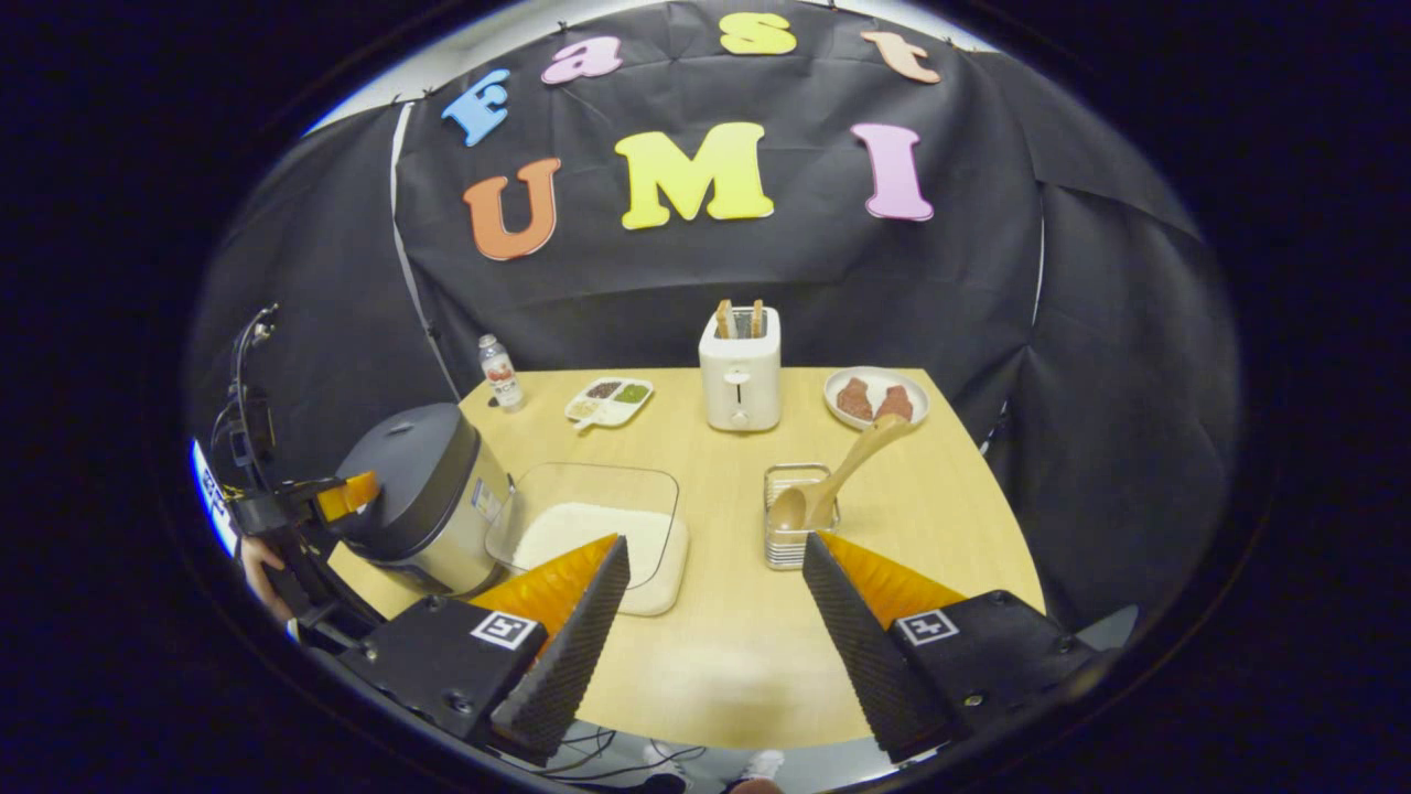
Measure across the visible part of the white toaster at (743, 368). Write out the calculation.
True span: about 12.0 cm
Endpoints: (701, 368), (779, 368)
Span in the image = 779 - 701 = 78 px
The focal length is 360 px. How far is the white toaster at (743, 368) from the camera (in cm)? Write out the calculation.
Depth = focal length * true span / span in the image = 360 * 12.0 / 78 = 55.4 cm
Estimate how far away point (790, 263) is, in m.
0.760
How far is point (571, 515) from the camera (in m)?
0.461
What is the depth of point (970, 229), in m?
0.599
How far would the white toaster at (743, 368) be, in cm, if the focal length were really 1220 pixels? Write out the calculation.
Depth = focal length * true span / span in the image = 1220 * 12.0 / 78 = 187.7 cm
